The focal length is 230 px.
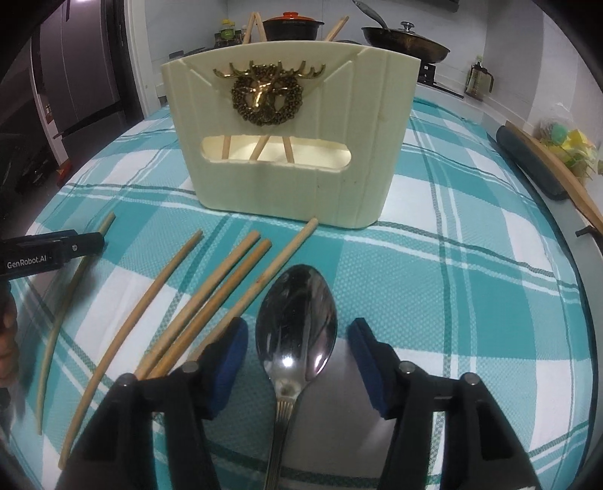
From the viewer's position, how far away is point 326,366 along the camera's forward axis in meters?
0.111

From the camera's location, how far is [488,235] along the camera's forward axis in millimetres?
165

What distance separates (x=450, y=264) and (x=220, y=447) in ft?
0.622

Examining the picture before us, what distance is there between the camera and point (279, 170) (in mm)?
137

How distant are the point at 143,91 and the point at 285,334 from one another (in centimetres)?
88.5

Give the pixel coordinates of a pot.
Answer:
(292, 25)

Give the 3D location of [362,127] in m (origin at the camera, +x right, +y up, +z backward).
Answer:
(0.034, 0.070, -0.104)

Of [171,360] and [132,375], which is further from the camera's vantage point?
[171,360]

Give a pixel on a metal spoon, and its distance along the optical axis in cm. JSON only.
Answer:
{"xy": [296, 323], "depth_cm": 10.1}

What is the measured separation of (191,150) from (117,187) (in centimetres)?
17.5

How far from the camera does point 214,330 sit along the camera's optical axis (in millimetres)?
120

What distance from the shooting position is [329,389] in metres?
0.103

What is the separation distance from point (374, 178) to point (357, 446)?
151 millimetres

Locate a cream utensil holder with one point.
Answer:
(286, 150)

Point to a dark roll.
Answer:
[528,161]

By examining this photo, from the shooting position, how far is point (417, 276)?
142 mm

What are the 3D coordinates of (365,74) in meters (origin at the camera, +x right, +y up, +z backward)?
(0.032, 0.088, -0.080)

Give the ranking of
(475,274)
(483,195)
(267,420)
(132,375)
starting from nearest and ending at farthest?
(132,375) → (267,420) → (475,274) → (483,195)

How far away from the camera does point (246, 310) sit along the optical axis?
0.424ft

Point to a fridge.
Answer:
(75, 75)

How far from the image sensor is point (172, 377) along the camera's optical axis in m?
0.068

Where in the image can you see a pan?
(407, 43)

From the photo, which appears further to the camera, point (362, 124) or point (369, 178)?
point (369, 178)
